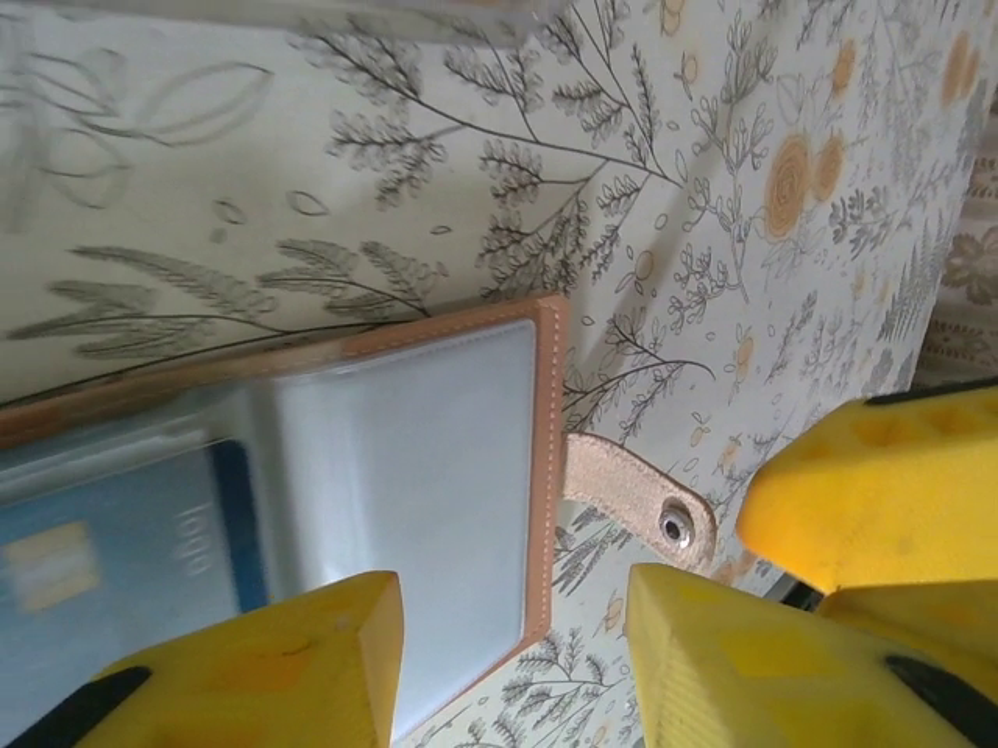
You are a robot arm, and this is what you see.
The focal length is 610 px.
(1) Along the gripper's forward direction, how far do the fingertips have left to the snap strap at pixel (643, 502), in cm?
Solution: 5.6 cm.
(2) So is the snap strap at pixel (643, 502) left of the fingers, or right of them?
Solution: Right.
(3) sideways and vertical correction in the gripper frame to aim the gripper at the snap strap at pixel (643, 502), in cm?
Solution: Right by 3.3 cm, then down by 2.5 cm.
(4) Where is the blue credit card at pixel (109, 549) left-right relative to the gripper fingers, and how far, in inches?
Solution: Left by 2.2 in.
